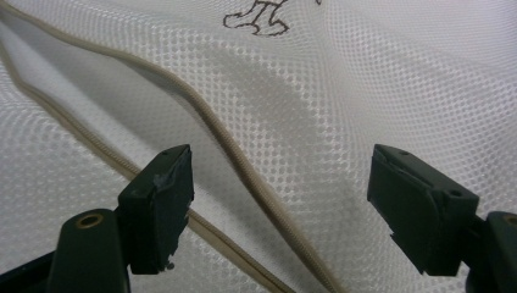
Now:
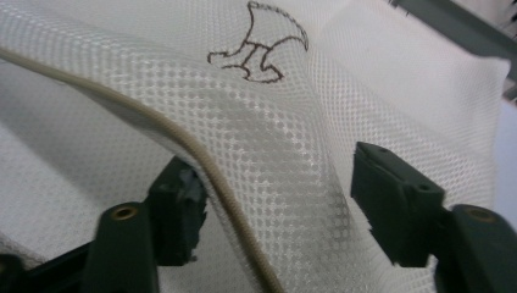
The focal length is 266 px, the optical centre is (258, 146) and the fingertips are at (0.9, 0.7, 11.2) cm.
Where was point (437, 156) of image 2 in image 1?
[478, 86]
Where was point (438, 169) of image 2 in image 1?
[480, 98]
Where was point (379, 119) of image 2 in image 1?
[406, 58]
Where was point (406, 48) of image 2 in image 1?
out of view
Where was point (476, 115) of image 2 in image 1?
out of view
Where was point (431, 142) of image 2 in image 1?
[469, 72]
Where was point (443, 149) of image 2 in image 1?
[485, 77]
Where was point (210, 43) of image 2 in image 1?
[226, 7]
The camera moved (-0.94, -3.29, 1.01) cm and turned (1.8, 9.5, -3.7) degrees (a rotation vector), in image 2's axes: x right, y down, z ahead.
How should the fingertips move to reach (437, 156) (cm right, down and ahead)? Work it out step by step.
Match in image 1: (478, 86)
Lens distortion: small
With the camera's turn undone = (478, 86) rotated by (-1.8, -9.5, 3.7) degrees = (414, 112)
Parallax in y = 112 − 156 = -44 px
Pixels from centre = 112 − 146 = -34 px
Depth = (focal length × move down − pixels from centre × move ahead) ÷ parallax = (266 × (-3.29) − (-34) × 1.01) ÷ (-44) = (-875.14 − (-34.34)) ÷ (-44) = -840.8 ÷ (-44) = 19.1 cm
Right of the camera ≈ 13.0 cm
Down from the camera ≈ 0.8 cm
Offset = (right, down, depth) − fingertips = (13.0, 0.8, 19.1) − (0.9, 0.7, 11.2) = (12.1, 0.1, 7.9) cm
Between the fingers? no
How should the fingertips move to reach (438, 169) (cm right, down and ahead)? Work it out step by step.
Match in image 1: (480, 98)
Lens distortion: small
With the camera's turn undone = (480, 98) rotated by (-1.8, -9.5, 3.7) degrees = (415, 123)
Parallax in y = 123 − 169 = -46 px
Pixels from centre = 123 − 146 = -23 px
Depth = (focal length × move down − pixels from centre × move ahead) ÷ parallax = (266 × (-3.29) − (-23) × 1.01) ÷ (-46) = (-875.14 − (-23.23)) ÷ (-46) = -851.91 ÷ (-46) = 18.5 cm
Right of the camera ≈ 12.7 cm
Down from the camera ≈ 1.6 cm
Offset = (right, down, depth) − fingertips = (12.7, 1.6, 18.5) − (0.9, 0.7, 11.2) = (11.8, 0.9, 7.3) cm
Between the fingers? no
